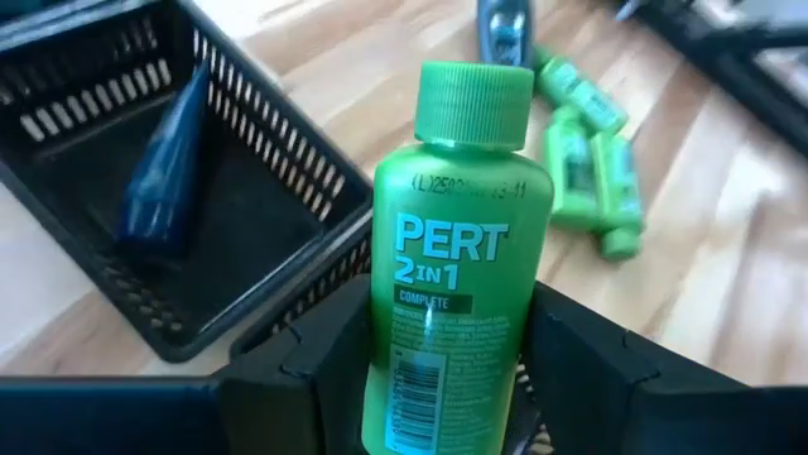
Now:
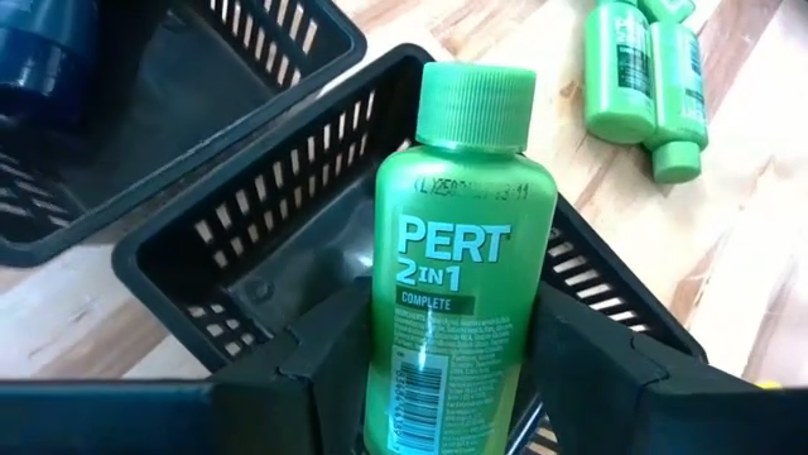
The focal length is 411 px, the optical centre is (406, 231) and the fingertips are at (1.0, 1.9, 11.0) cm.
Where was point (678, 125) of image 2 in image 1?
[620, 215]
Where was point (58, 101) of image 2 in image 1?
[172, 244]
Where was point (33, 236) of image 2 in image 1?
[183, 341]
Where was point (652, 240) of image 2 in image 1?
[606, 309]
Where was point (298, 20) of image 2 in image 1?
[331, 175]
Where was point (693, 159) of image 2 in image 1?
[635, 241]
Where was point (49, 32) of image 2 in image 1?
[167, 198]
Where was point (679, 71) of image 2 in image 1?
[617, 173]
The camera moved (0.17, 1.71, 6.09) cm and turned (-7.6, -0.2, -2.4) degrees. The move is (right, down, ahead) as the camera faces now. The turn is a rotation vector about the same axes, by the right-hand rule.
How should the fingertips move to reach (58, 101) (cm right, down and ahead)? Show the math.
Match in image 1: (172, 244)
Lens distortion: small
With the camera's turn undone = (172, 244) rotated by (7.6, 0.2, 2.4) degrees = (173, 180)
Shift in x = 173 - 58 = 115 px
Pixels from centre = 173 - 406 = -233 px
Depth = (focal length * move right - pixels from centre * move ahead) / shift = (411 * 0.17 - (-233) * 6.09) / 115 = (69.87 - (-1418.97)) / 115 = 1488.84 / 115 = 12.9 cm
Right of the camera: about -11.1 cm
Down from the camera: about -4.2 cm
Offset = (right, down, depth) - fingertips = (-11.1, -4.2, 12.9) - (1.0, 1.9, 11.0) = (-12.1, -6.1, 1.9) cm
Would closing now pinch that exact spot? no
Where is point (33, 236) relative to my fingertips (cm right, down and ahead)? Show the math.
Match in image 1: (183, 341)
Lens distortion: small
With the camera's turn undone = (183, 341) rotated by (7.6, 0.2, 2.4) degrees = (187, 275)
Shift in x = 187 - 33 = 154 px
Pixels from centre = 187 - 406 = -219 px
Depth = (focal length * move right - pixels from centre * move ahead) / shift = (411 * 0.17 - (-219) * 6.09) / 154 = (69.87 - (-1333.71)) / 154 = 1403.58 / 154 = 9.1 cm
Right of the camera: about -8.4 cm
Down from the camera: about 0.1 cm
Offset = (right, down, depth) - fingertips = (-8.4, 0.1, 9.1) - (1.0, 1.9, 11.0) = (-9.4, -1.8, -1.9) cm
Would closing now pinch that exact spot? no
